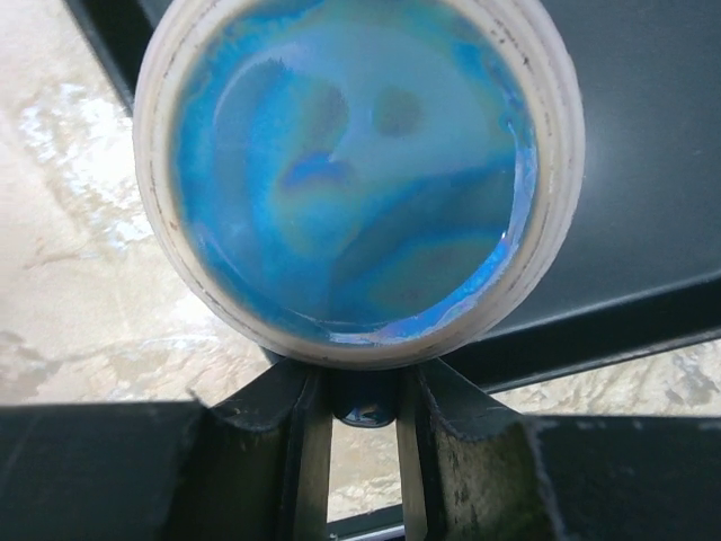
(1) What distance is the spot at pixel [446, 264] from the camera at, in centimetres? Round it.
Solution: 10 cm
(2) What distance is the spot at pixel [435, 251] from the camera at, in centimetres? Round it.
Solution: 10 cm
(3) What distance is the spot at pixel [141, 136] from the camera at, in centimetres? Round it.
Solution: 9 cm
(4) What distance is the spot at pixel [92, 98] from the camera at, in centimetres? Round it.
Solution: 19 cm
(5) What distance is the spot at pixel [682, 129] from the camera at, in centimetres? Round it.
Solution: 17 cm
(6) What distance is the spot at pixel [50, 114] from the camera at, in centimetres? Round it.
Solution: 19 cm
